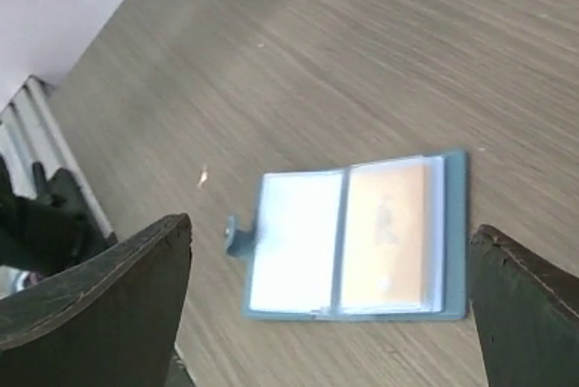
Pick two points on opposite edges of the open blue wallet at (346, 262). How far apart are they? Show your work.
True size: about 10.0 cm
Edge pixels: (346, 168), (346, 319)
Size in pixels = 319 - 168 = 151 px
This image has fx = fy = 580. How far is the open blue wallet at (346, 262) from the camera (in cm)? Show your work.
Distance = focal length * true size / size in pixels = 580 * 10.0 / 151 = 38.4 cm
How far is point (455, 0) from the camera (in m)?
0.408
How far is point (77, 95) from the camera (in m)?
0.660
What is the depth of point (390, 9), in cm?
43.9
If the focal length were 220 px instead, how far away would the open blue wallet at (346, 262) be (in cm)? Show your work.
Distance = focal length * true size / size in pixels = 220 * 10.0 / 151 = 14.6 cm
